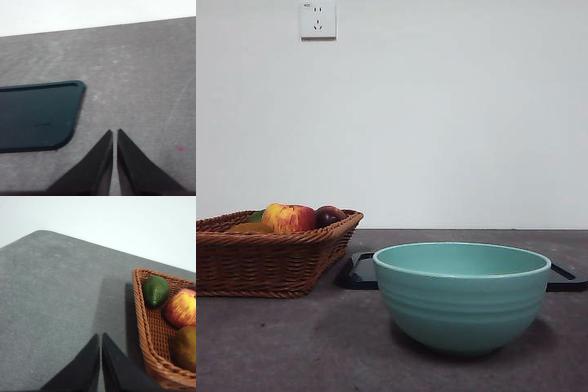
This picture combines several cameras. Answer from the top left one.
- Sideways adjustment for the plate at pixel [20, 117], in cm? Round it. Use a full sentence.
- The left-right offset of the plate at pixel [20, 117] with respect to the end effector is 15 cm to the left.
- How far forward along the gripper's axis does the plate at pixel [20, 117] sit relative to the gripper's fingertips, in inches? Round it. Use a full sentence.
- The approach depth from the fingertips to the plate at pixel [20, 117] is about 7 in.
